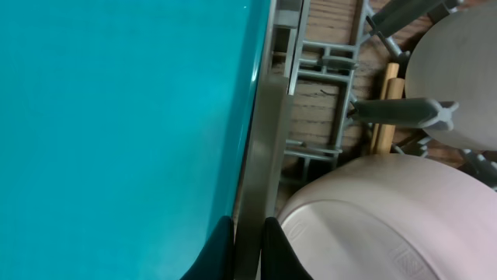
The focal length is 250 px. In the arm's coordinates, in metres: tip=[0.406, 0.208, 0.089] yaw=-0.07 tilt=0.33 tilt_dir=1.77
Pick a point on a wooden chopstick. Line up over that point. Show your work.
Wooden chopstick: at (394, 89)
Going straight down, the gripper lands at: (245, 231)
Offset right in the image ≈ 0.081 m
Offset up in the image ≈ 0.058 m
Image right, in the arm's axes = (cos(yaw), sin(yaw)) = (cos(-0.07), sin(-0.07)) = (0.998, -0.070)
Image up, in the arm's axes = (-sin(yaw), cos(yaw)) = (0.070, 0.998)
Move = offset right × image right + offset up × image up = 0.081 × (0.998, -0.070) + 0.058 × (0.070, 0.998) = (0.085, 0.052) m
Goal = tip + move = (0.406, 0.208) + (0.085, 0.052) = (0.491, 0.260) m
Length of the move = √(0.085² + 0.052²) = 0.100 m
Already lined up (within 0.02 m)? 0.100 ≥ 0.02, so no
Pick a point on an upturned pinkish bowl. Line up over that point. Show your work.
Upturned pinkish bowl: at (389, 218)
Going straight down, the gripper lands at: (245, 231)
Offset right in the image ≈ 0.052 m
Offset up in the image ≈ 0.008 m
Image right, in the arm's axes = (cos(yaw), sin(yaw)) = (cos(-0.07), sin(-0.07)) = (0.998, -0.070)
Image up, in the arm's axes = (-sin(yaw), cos(yaw)) = (0.070, 0.998)
Move = offset right × image right + offset up × image up = 0.052 × (0.998, -0.070) + 0.008 × (0.070, 0.998) = (0.052, 0.004) m
Goal = tip + move = (0.406, 0.208) + (0.052, 0.004) = (0.458, 0.212) m
Length of the move = √(0.052² + 0.004²) = 0.052 m
Already lined up (within 0.02 m)? 0.052 ≥ 0.02, so no
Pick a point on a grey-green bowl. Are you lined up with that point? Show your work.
Grey-green bowl: at (458, 85)
Going straight down, the gripper lands at: (245, 231)
Offset right in the image ≈ 0.089 m
Offset up in the image ≈ 0.055 m
Image right, in the arm's axes = (cos(yaw), sin(yaw)) = (cos(-0.07), sin(-0.07)) = (0.998, -0.070)
Image up, in the arm's axes = (-sin(yaw), cos(yaw)) = (0.070, 0.998)
Move = offset right × image right + offset up × image up = 0.089 × (0.998, -0.070) + 0.055 × (0.070, 0.998) = (0.093, 0.049) m
Goal = tip + move = (0.406, 0.208) + (0.093, 0.049) = (0.499, 0.257) m
Length of the move = √(0.093² + 0.049²) = 0.105 m
Lined up (within 0.02 m)? 0.105 ≥ 0.02, so no
